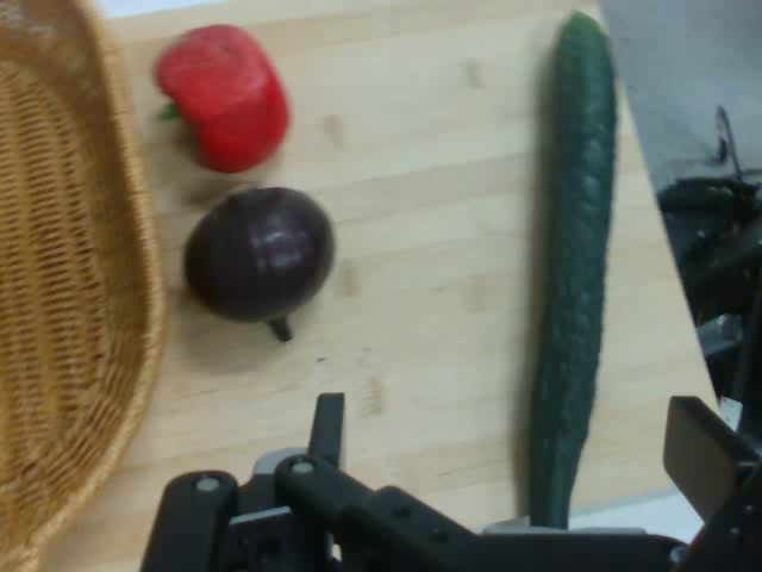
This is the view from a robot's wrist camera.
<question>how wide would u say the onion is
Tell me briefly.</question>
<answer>0.071m wide.</answer>
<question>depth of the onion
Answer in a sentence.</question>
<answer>The onion sits about 0.362m away.</answer>
